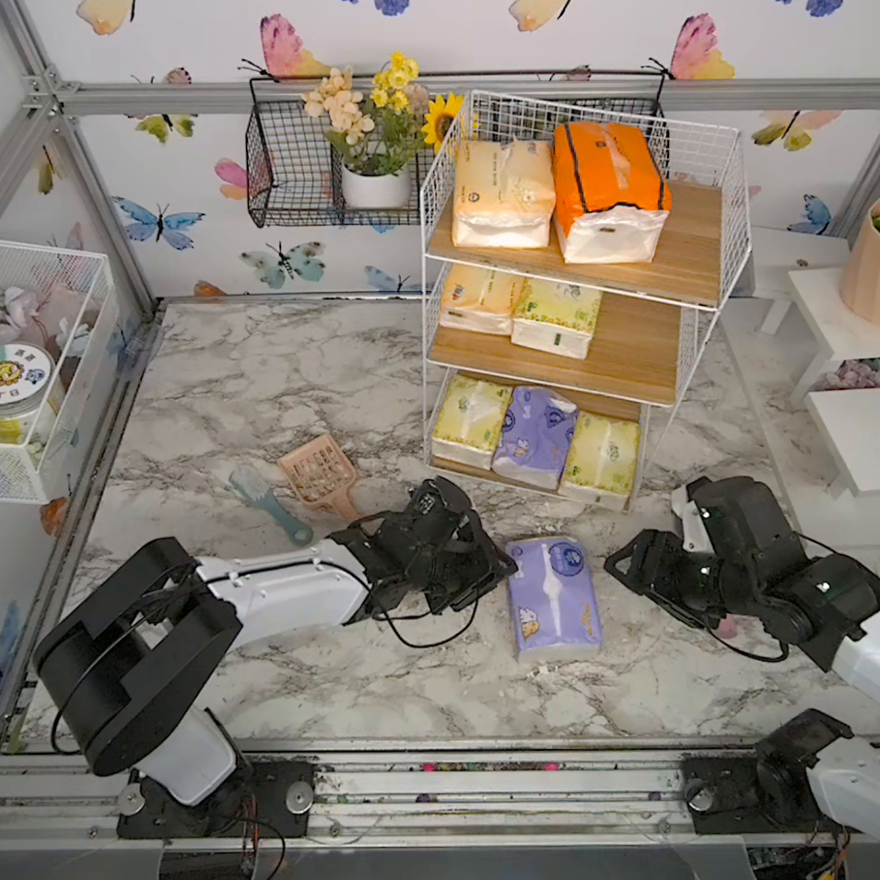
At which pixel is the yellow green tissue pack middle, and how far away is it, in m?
(547, 316), 0.798 m
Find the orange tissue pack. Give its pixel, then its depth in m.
(610, 198), 0.653 m
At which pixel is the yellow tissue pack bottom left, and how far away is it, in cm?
(470, 420), 100.0 cm
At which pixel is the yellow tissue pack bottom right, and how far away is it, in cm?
(604, 453), 96.6 cm
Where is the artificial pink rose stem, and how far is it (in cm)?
(10, 309), 76.6 cm
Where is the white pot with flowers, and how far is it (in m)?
(385, 120), 0.867 m
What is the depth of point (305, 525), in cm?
96.4
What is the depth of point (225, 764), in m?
0.626
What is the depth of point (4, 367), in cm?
67.0
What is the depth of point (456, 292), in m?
0.838
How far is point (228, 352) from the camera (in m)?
1.164
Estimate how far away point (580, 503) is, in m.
0.971
